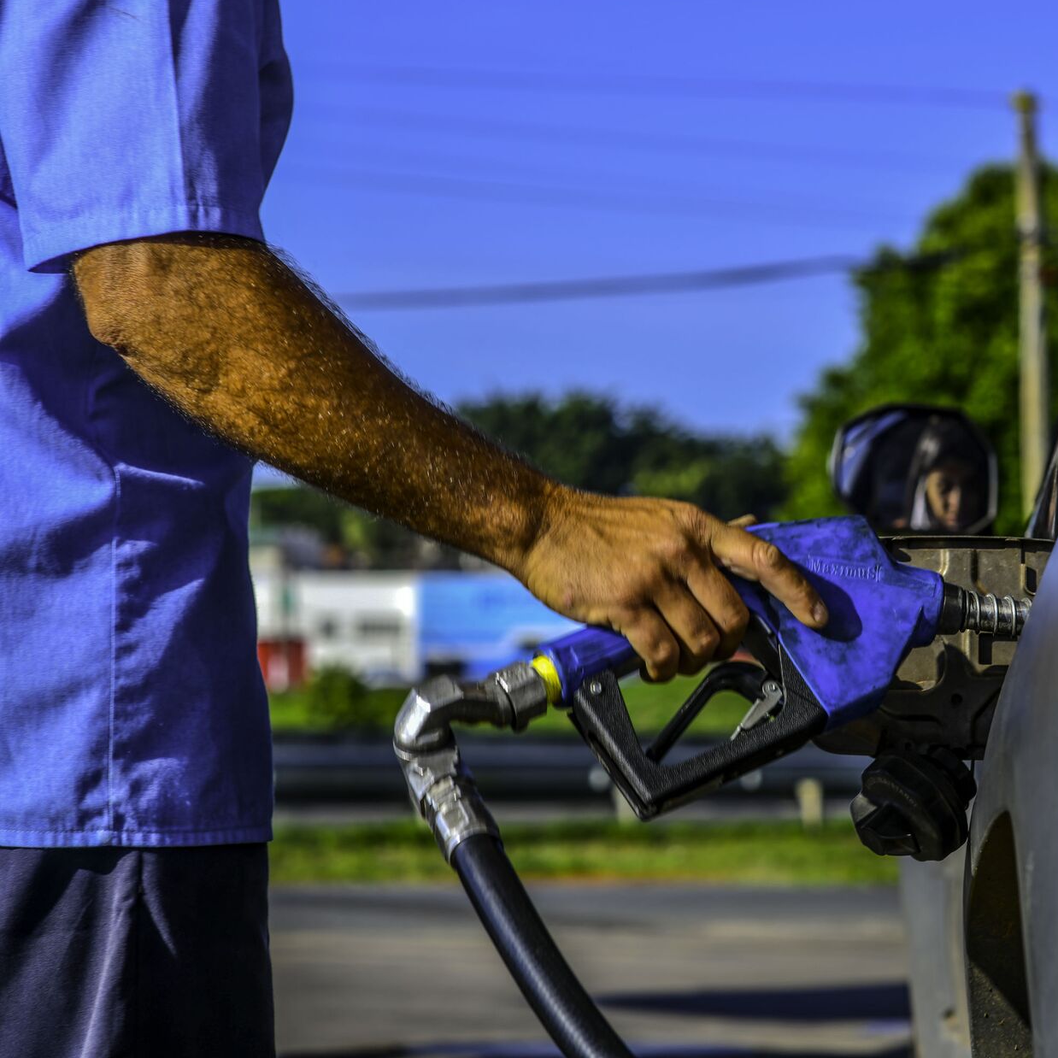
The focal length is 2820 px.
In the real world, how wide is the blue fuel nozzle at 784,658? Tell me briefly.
Something like 0.12 metres.
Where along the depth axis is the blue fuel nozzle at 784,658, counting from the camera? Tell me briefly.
1.54 metres.
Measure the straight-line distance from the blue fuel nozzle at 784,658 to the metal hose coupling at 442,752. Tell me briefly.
Looks like 0.20 metres.
